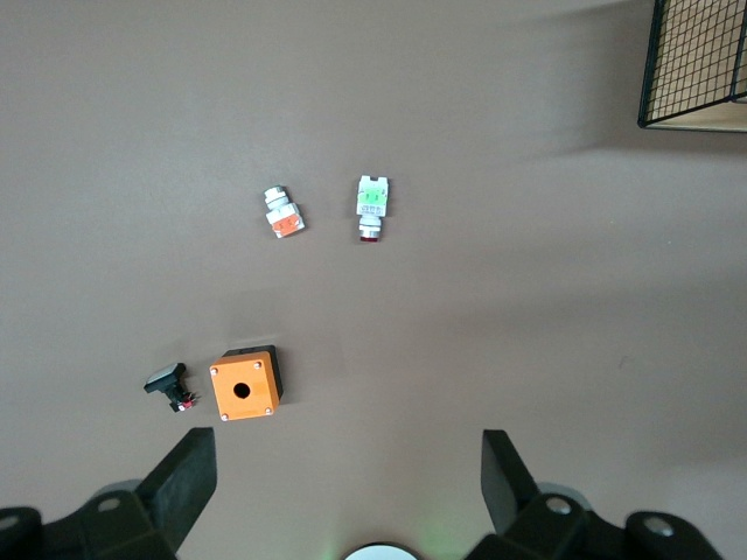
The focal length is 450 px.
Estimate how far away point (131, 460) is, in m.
0.672
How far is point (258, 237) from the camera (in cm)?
61.3
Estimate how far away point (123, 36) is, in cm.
56.8
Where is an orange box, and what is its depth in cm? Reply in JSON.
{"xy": [248, 385], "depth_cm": 58.6}
